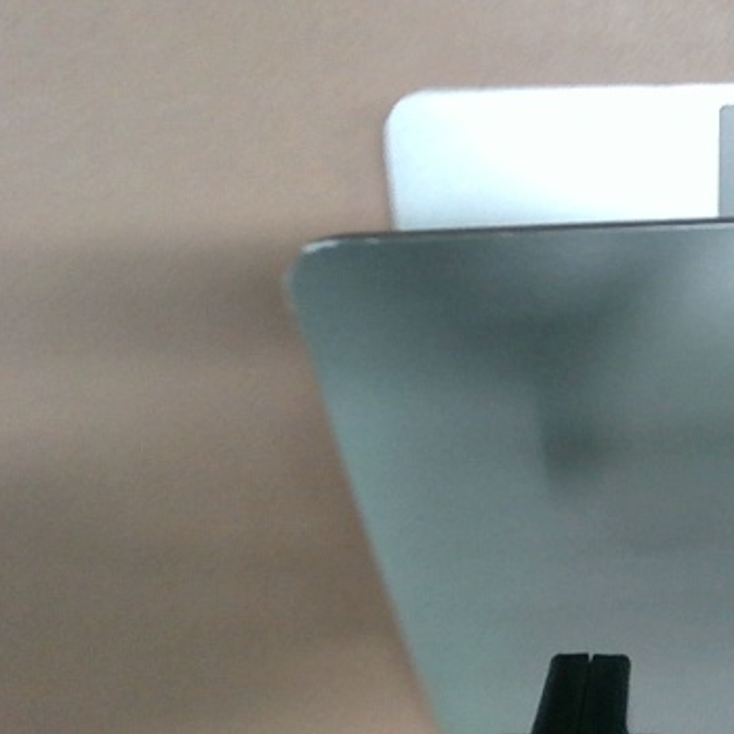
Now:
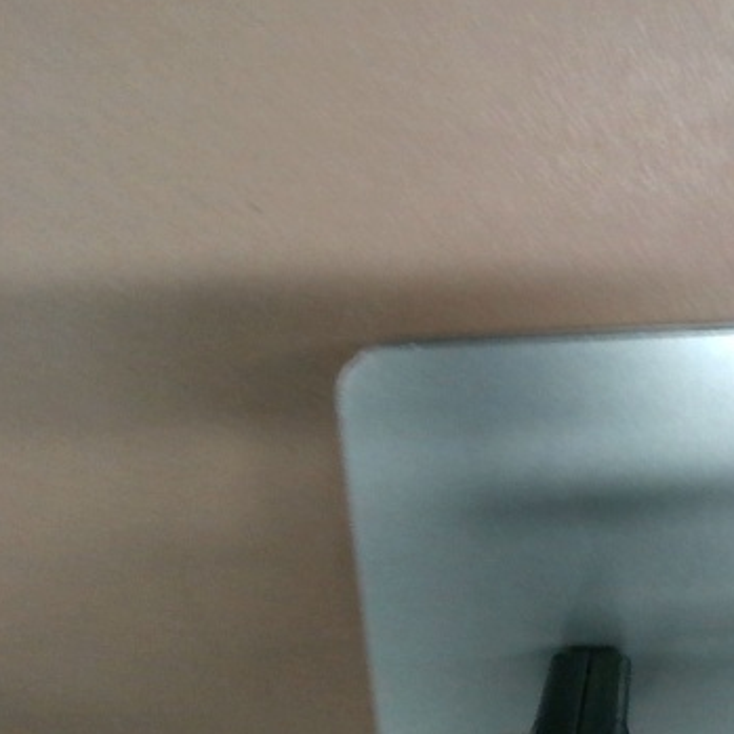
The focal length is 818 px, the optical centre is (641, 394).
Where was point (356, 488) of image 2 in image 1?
[392, 212]
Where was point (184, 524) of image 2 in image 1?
[260, 243]
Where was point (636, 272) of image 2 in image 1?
[605, 47]
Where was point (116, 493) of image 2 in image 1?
[209, 216]
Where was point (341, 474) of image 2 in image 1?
[379, 206]
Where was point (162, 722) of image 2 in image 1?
[245, 403]
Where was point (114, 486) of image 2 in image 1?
[207, 211]
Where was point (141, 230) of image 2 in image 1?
[226, 3]
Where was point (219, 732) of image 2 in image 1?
[288, 413]
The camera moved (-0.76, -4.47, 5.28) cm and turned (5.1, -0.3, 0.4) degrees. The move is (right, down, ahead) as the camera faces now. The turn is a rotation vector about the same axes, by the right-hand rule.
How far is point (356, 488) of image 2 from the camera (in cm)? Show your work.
In image 1: (392, 212)
Lens distortion: small
With the camera's turn undone = (392, 212) rotated by (-5.1, 0.3, -0.4) degrees = (399, 289)
Parallax in y = 289 - 488 = -199 px
Pixels from centre = 289 - 394 = -105 px
Depth = (focal length * move down - pixels from centre * move ahead) / parallax = (818 * (-4.47) - (-105) * 5.28) / (-199) = (-3656.46 - (-554.4)) / (-199) = -3102.06 / (-199) = 15.6 cm
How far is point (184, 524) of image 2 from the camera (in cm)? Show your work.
In image 1: (260, 243)
Lens distortion: small
With the camera's turn undone = (260, 243) rotated by (-5.1, 0.3, -0.4) degrees = (269, 320)
Parallax in y = 320 - 524 = -204 px
Pixels from centre = 320 - 394 = -74 px
Depth = (focal length * move down - pixels from centre * move ahead) / parallax = (818 * (-4.47) - (-74) * 5.28) / (-204) = (-3656.46 - (-390.72)) / (-204) = -3265.74 / (-204) = 16.0 cm
